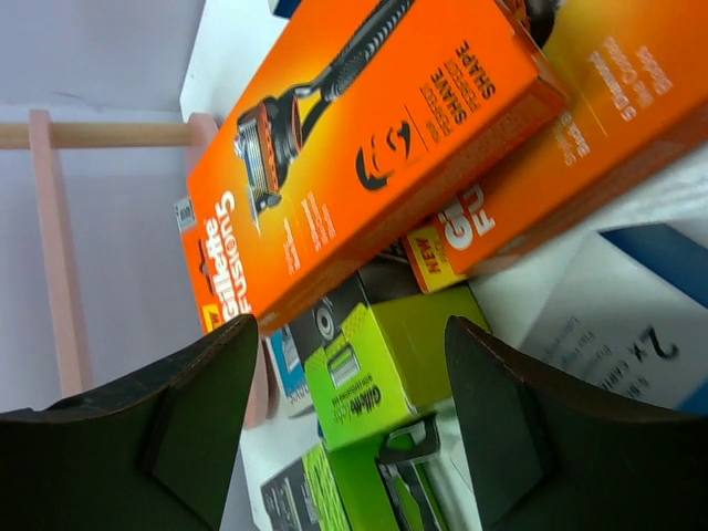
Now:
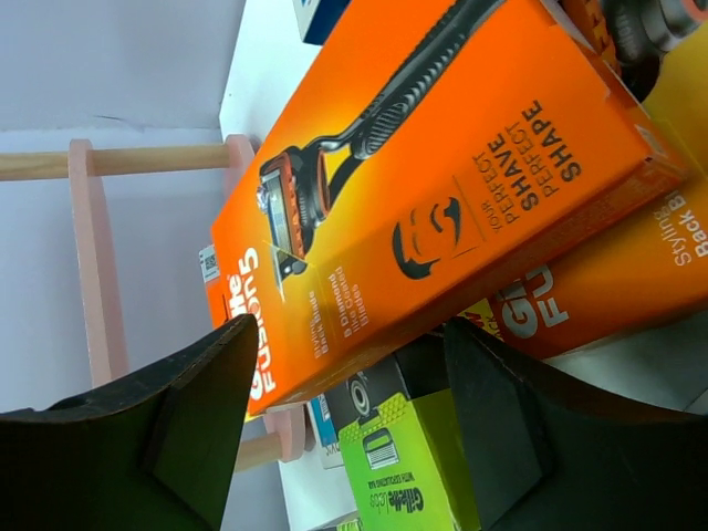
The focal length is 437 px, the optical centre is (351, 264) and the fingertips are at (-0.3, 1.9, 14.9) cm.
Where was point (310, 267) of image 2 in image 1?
[284, 198]
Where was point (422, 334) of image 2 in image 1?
[380, 250]
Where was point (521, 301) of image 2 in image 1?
[460, 218]
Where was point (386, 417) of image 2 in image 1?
[348, 332]
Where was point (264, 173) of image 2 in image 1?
[242, 122]
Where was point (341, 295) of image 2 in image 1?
[312, 216]
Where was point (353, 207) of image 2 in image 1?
[322, 142]
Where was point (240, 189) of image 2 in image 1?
[217, 140]
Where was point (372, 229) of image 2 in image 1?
[338, 157]
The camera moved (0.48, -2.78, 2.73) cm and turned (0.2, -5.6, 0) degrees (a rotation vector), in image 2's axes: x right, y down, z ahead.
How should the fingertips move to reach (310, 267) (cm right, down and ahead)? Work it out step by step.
In image 1: (284, 198)
Lens distortion: small
With the camera's turn undone = (284, 198) rotated by (-0.2, 5.6, 0) degrees = (327, 200)
Parallax in y = 200 − 267 = -67 px
Pixels from centre = 200 − 264 = -64 px
Depth = (focal length × move down − pixels from centre × move ahead) / parallax = (437 × (-2.78) − (-64) × 2.73) / (-67) = (-1214.86 − (-174.72)) / (-67) = -1040.14 / (-67) = 15.5 cm
Right of the camera = (x − centre x) × depth / focal length = (310 − 351) × 15.5 / 437 = -1.5 cm
Down from the camera = (y − centre y) × depth / focal length = (267 − 264) × 15.5 / 437 = 0.1 cm
From the fingertips = (right, down, depth) − fingertips = (-1.5, 0.1, 15.5) − (-0.3, 1.9, 14.9) = (-1.2, -1.8, 0.6) cm
Would closing now pinch that exact spot? no
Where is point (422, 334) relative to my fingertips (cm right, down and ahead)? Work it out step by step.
In image 1: (380, 250)
Lens distortion: small
With the camera's turn undone = (380, 250) rotated by (-0.2, 5.6, 0) degrees = (423, 251)
Parallax in y = 251 − 334 = -83 px
Pixels from centre = 251 − 264 = -13 px
Depth = (focal length × move down − pixels from centre × move ahead) / parallax = (437 × (-2.78) − (-13) × 2.73) / (-83) = (-1214.86 − (-35.49)) / (-83) = -1179.37 / (-83) = 14.2 cm
Right of the camera = (x − centre x) × depth / focal length = (422 − 351) × 14.2 / 437 = 2.3 cm
Down from the camera = (y − centre y) × depth / focal length = (334 − 264) × 14.2 / 437 = 2.3 cm
From the fingertips = (right, down, depth) − fingertips = (2.3, 2.3, 14.2) − (-0.3, 1.9, 14.9) = (2.6, 0.4, -0.7) cm
Would closing now pinch that exact spot? maybe
